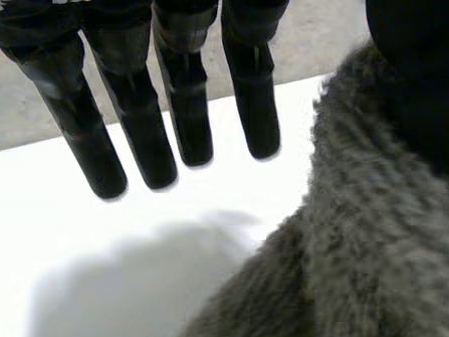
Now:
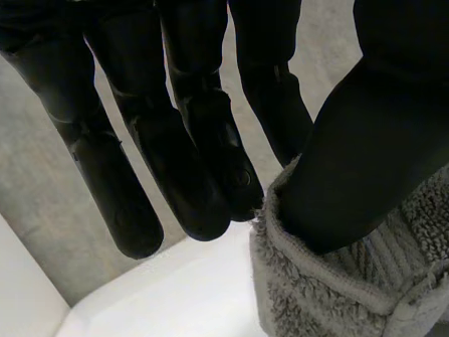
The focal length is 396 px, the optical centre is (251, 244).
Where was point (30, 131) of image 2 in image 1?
out of view
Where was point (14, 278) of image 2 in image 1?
out of view
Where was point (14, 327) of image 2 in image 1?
out of view
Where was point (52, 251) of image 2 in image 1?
out of view
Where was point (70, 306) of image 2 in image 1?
out of view
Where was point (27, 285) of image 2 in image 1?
out of view
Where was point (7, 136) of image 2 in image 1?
out of view
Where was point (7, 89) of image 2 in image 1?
out of view
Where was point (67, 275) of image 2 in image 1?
out of view
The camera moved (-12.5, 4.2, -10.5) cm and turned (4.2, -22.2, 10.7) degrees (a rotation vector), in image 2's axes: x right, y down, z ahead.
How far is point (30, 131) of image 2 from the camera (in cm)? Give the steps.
In image 1: out of view, so can't triangulate
Estimated depth ≈ 59.7 cm
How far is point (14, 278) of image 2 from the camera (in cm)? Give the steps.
In image 1: out of view, so can't triangulate
Estimated depth ≈ 54.4 cm
